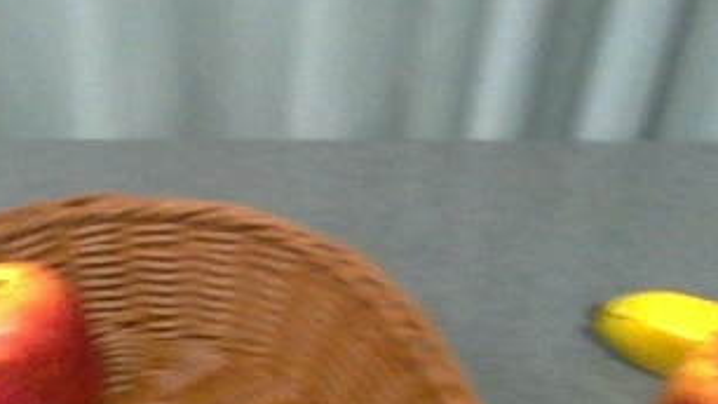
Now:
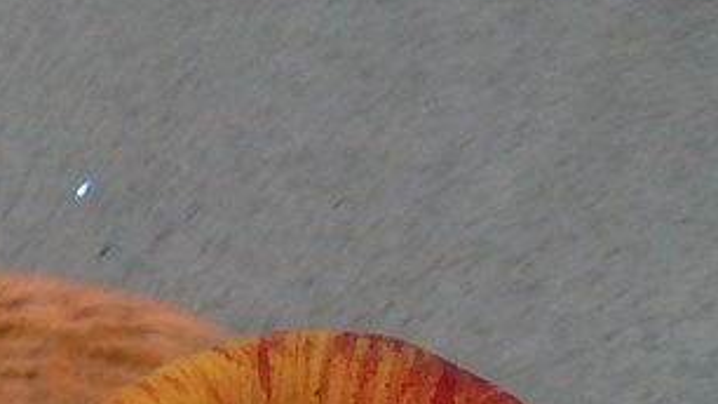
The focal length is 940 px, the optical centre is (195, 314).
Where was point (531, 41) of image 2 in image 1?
[441, 162]
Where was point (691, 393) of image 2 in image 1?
[547, 303]
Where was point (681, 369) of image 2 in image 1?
[541, 294]
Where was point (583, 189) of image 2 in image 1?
[476, 222]
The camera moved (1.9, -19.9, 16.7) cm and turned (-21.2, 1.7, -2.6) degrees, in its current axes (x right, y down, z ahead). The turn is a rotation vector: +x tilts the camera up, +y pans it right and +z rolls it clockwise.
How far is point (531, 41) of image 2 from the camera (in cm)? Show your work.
Match in image 1: (441, 162)
Lens distortion: small
With the camera's turn undone = (441, 162) rotated by (21.2, -1.7, 2.6) degrees = (460, -221)
Disparity in y = -221 − 41 = -262 px
Pixels from centre = -221 − 314 = -535 px
Depth = (focal length × move down − pixels from centre × move ahead) / disparity = (940 × (-19.9) − (-535) × 16.7) / (-262) = (-18706 − (-8934.5)) / (-262) = -9771.5 / (-262) = 37.3 cm
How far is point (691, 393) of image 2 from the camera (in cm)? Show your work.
Match in image 1: (547, 303)
Lens distortion: small
With the camera's turn undone = (547, 303) rotated by (21.2, -1.7, 2.6) degrees = (548, -44)
Disparity in y = -44 − 393 = -437 px
Pixels from centre = -44 − 314 = -358 px
Depth = (focal length × move down − pixels from centre × move ahead) / disparity = (940 × (-19.9) − (-358) × 16.7) / (-437) = (-18706 − (-5978.6)) / (-437) = -12727.4 / (-437) = 29.1 cm
